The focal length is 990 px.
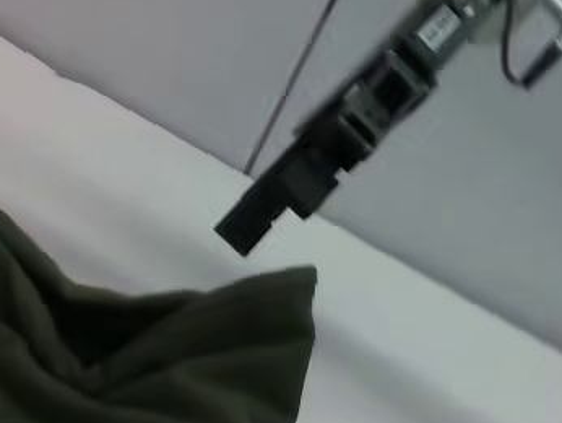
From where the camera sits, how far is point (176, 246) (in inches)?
25.74

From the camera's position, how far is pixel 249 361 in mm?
388

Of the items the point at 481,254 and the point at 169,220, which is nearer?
the point at 169,220

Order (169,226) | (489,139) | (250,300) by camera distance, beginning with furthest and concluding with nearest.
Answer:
1. (489,139)
2. (169,226)
3. (250,300)

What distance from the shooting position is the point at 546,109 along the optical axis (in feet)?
2.620

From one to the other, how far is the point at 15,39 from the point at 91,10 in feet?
0.257

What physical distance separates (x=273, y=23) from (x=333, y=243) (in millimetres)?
193

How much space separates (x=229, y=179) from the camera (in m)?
0.839

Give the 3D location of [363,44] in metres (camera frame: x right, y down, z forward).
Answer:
(0.068, -0.139, 0.826)

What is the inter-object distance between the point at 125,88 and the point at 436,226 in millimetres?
299

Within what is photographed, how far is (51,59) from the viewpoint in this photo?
2.949 ft

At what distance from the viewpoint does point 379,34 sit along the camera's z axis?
820mm

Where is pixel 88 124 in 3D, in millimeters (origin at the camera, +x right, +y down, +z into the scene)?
(-152, -69, 796)

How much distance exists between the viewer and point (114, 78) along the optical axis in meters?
0.889

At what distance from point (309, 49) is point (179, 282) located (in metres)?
0.305

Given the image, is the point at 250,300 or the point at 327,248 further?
the point at 327,248

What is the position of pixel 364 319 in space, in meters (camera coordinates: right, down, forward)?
(0.059, 0.076, 0.693)

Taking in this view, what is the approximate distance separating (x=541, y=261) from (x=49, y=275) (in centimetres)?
51.3

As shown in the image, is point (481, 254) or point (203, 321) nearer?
point (203, 321)

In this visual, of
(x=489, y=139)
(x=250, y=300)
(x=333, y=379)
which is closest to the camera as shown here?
(x=250, y=300)

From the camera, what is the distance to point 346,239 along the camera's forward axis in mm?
840

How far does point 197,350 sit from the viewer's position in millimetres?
393

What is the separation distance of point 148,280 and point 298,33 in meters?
0.328
